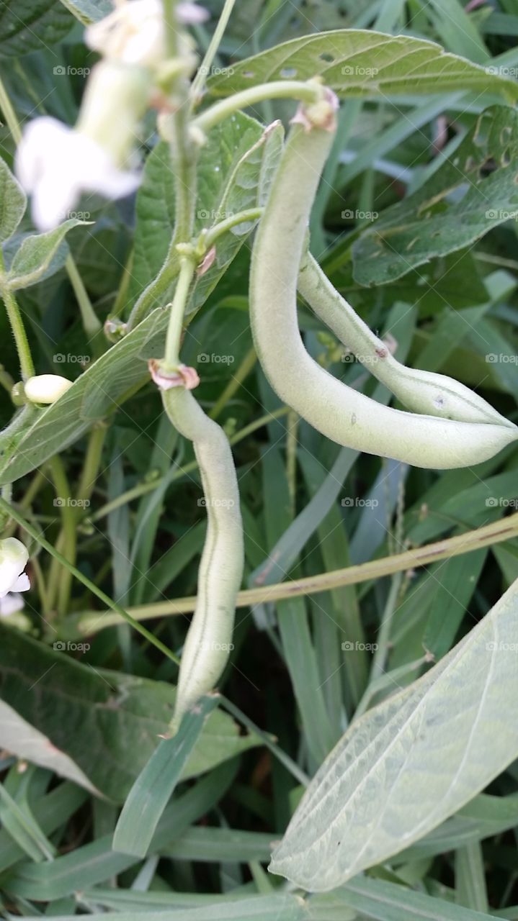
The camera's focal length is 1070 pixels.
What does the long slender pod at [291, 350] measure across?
I'd put it at 0.01 metres.
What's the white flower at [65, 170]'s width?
0.02 metres, roughly.
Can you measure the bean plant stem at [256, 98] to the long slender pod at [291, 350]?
Around 0.06 metres, point to point.
